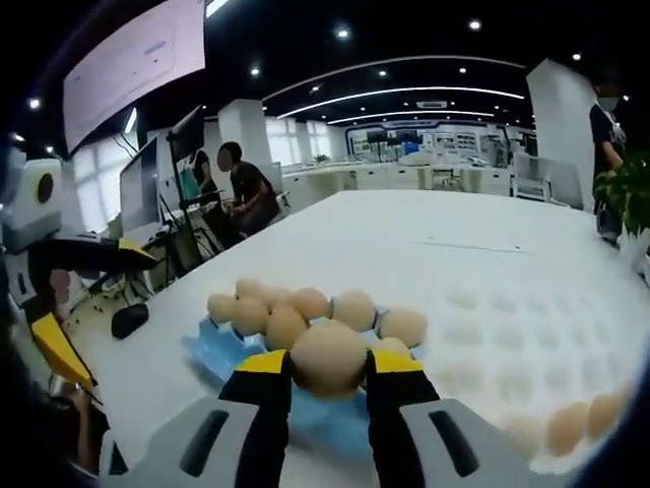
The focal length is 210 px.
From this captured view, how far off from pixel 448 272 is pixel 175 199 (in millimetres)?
4409

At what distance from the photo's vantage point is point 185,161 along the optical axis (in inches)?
50.46

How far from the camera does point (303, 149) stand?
5.69 meters

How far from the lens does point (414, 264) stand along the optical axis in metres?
0.34

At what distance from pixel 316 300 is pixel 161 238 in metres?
0.44

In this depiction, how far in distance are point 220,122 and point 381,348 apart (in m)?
4.93

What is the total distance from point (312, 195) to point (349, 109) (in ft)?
13.64

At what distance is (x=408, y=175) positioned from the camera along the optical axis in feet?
7.69

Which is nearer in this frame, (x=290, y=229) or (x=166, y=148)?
(x=290, y=229)

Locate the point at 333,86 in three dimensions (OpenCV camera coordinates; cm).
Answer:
(11.0, -370.7, 377.7)

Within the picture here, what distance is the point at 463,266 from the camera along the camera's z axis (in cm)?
30.6

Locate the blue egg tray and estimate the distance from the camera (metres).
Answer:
[207,351], 0.185 metres

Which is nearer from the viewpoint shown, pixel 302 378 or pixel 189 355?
pixel 302 378

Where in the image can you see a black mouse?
(130, 320)

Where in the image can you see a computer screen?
(136, 188)

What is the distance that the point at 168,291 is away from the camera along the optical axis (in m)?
0.37

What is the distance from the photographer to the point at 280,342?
17.4 cm

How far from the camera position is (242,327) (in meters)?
0.20

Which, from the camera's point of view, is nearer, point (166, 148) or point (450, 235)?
point (450, 235)

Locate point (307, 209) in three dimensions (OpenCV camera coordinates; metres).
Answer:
(-0.083, -0.162, 0.815)
